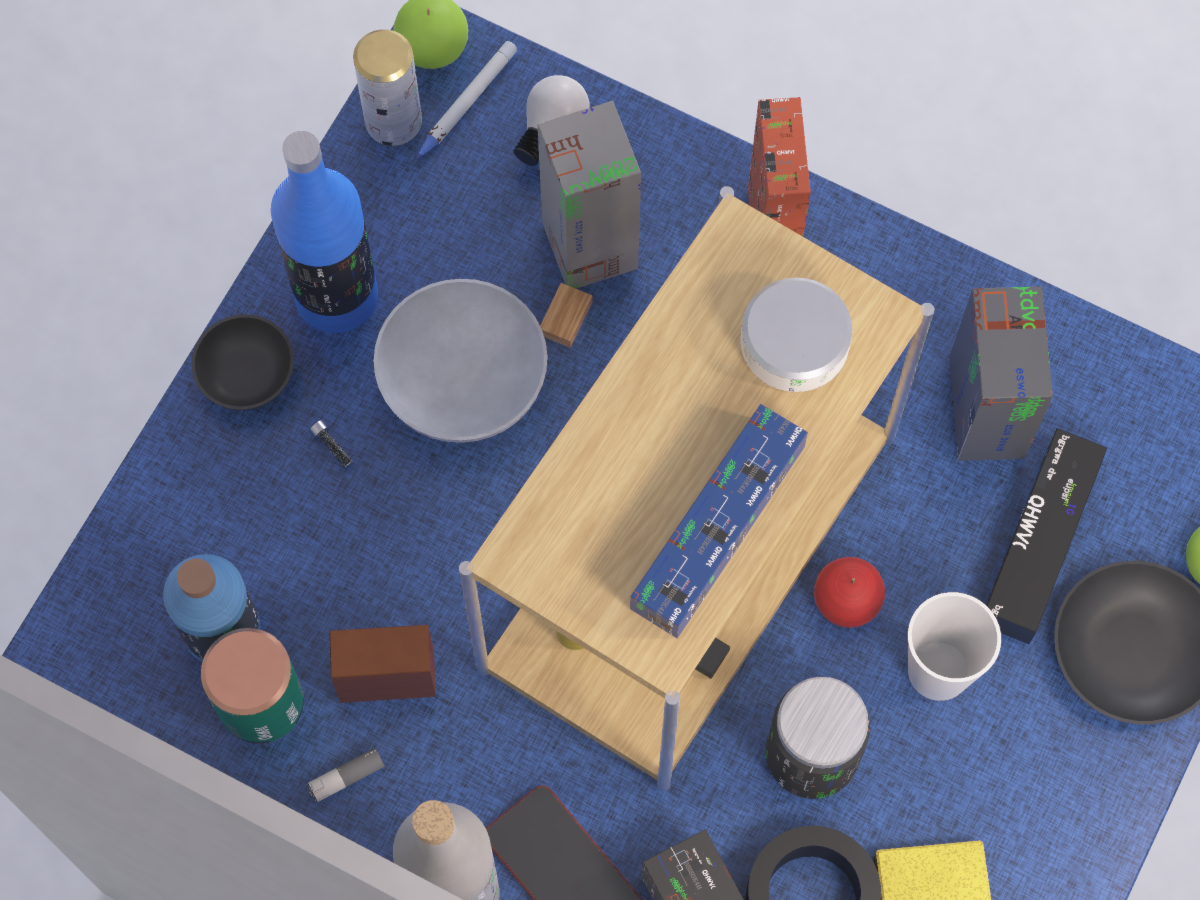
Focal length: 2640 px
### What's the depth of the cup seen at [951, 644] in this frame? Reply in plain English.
Somewhere near 2.28 metres.

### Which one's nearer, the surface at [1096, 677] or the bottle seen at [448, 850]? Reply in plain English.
Should be the bottle seen at [448, 850].

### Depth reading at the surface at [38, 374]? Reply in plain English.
I'd estimate 3.21 metres.

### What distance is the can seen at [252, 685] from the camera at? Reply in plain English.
Close to 2.17 metres.

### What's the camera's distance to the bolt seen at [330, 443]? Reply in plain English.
Depth: 2.34 metres.

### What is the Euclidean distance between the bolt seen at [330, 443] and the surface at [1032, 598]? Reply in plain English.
approx 0.63 metres

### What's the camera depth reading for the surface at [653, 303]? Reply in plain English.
I'd estimate 2.07 metres.

